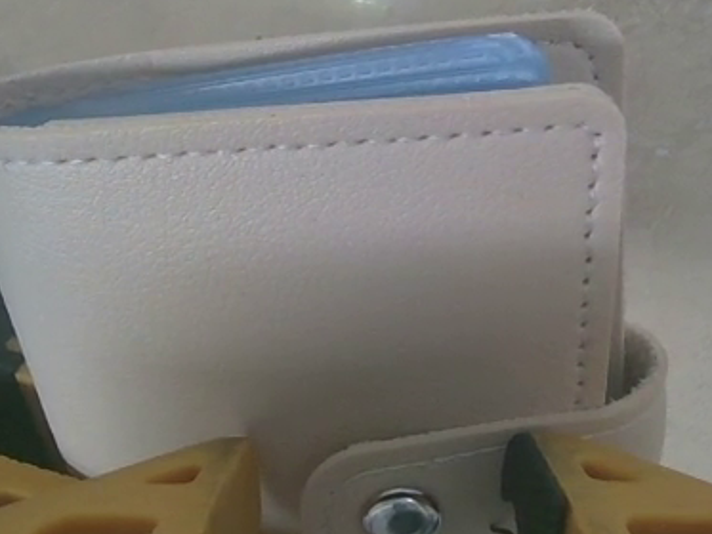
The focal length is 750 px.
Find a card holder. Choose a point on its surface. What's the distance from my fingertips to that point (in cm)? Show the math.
Where the fingertips would meet: at (394, 470), depth ≈ 9.4 cm
Card holder: at (314, 279), depth ≈ 7.9 cm
Ahead = object depth − fingertip depth = 7.9 − 9.4 = -1.5 cm
Right of the fingertips ≈ -0.9 cm
Down from the fingertips ≈ -2.6 cm
Total distance = √(ahead² + right² + down²) = √((-1.5)² + (-0.9)² + (-2.6)²) = 3.1 cm
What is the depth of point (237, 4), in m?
0.434
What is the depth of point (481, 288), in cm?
7.9
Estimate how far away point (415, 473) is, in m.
0.089
